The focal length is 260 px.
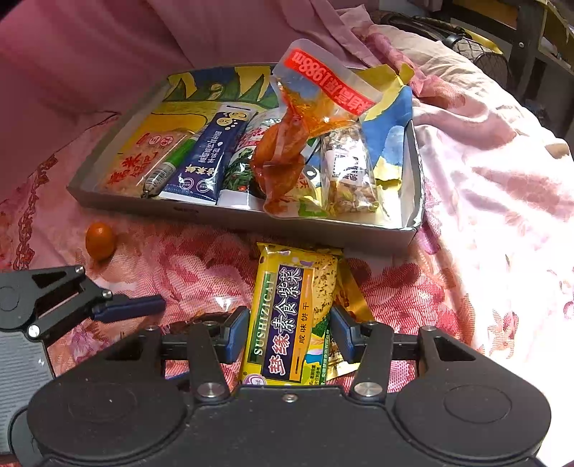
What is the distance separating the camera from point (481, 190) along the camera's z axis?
221 millimetres

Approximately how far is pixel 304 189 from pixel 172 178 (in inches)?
4.44

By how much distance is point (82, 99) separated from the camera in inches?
13.27

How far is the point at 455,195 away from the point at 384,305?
0.131 metres

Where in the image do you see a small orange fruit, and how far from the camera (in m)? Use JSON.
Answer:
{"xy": [100, 241], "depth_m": 0.200}

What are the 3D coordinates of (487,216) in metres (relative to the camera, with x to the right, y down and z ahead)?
(0.197, -0.031, 0.214)

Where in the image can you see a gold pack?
(350, 302)

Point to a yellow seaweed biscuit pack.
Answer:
(291, 316)

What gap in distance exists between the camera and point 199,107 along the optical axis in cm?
32.6

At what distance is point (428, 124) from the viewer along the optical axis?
10.17 inches

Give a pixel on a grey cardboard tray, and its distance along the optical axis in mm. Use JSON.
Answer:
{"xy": [230, 223], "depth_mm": 203}

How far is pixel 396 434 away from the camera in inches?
1.65

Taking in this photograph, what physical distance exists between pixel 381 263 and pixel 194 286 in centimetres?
14.5

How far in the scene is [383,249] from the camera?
7.55 inches

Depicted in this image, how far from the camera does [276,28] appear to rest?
1.267ft

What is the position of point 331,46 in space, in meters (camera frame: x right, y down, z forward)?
(0.076, -0.369, 0.388)

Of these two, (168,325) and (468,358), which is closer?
(468,358)

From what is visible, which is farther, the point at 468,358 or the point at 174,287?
the point at 174,287

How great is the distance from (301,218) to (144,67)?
0.480 m

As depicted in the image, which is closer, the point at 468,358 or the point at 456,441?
the point at 456,441

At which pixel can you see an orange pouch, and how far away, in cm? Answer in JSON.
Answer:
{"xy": [283, 158], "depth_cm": 16.1}

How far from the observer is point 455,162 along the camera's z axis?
9.34 inches
